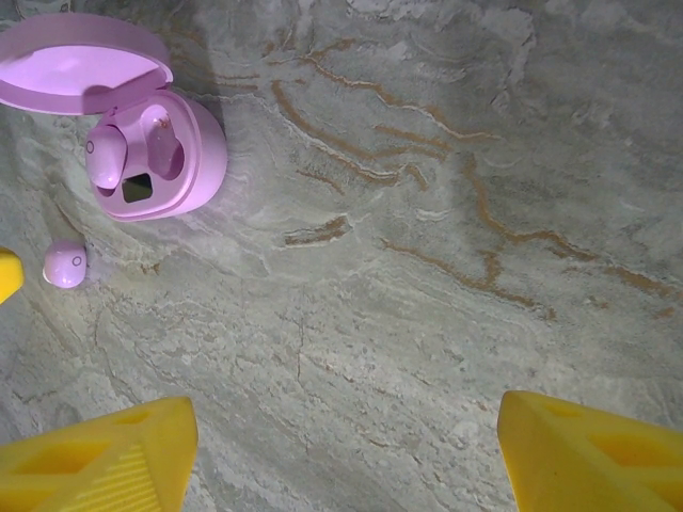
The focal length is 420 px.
Compared to the spot at (x=158, y=141), how much farther from the lens is the loose earbud near (x=65, y=262) (m)? Format: JSON -> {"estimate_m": 0.044}
What is the depth value of the case near (x=196, y=149) (m)? Format: JSON -> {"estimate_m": 0.128}
Say the depth of the spot at (x=663, y=358). Measure in m. Format: JSON -> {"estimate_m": 0.090}
